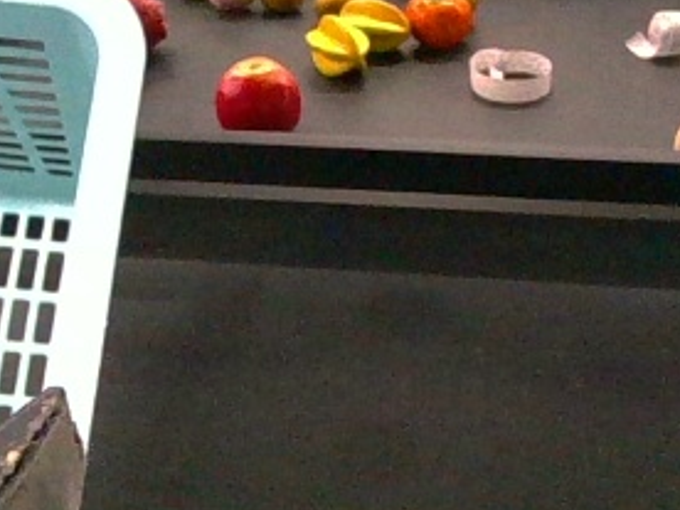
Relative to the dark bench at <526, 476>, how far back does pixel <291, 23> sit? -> 27.5 inches
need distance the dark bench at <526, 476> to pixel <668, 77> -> 26.5 inches
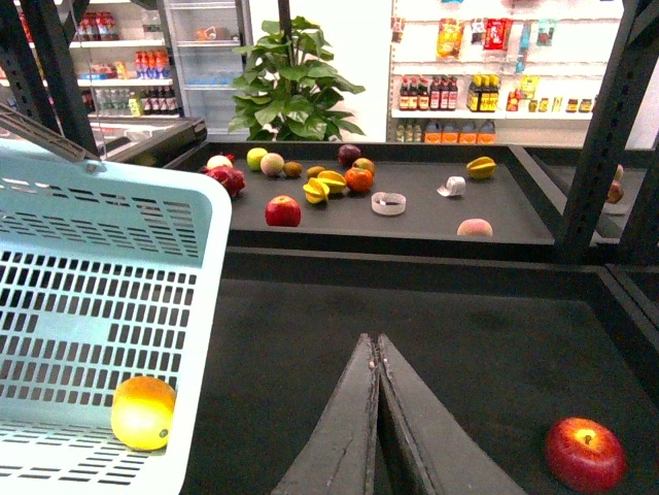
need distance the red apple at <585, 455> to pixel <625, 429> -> 6.0 inches
